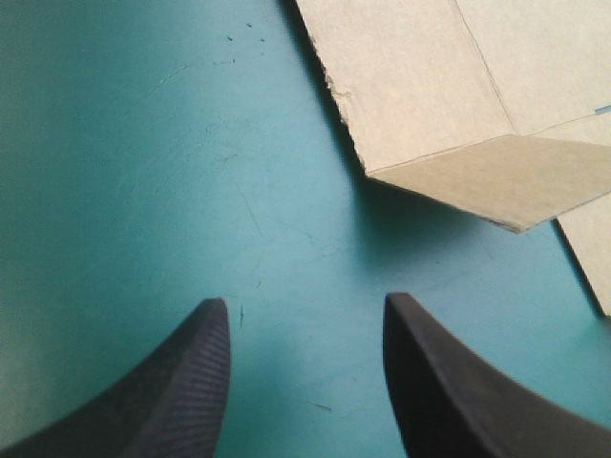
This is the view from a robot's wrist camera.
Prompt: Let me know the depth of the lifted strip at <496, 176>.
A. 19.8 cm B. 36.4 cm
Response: A

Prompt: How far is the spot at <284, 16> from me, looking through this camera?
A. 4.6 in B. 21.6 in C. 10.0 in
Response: C

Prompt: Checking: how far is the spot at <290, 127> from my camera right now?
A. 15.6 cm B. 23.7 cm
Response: B

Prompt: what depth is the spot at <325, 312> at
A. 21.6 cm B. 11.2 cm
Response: A

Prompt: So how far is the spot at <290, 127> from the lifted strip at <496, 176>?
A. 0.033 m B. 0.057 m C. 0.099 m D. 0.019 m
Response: C

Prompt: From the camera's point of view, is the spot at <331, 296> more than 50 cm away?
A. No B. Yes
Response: A

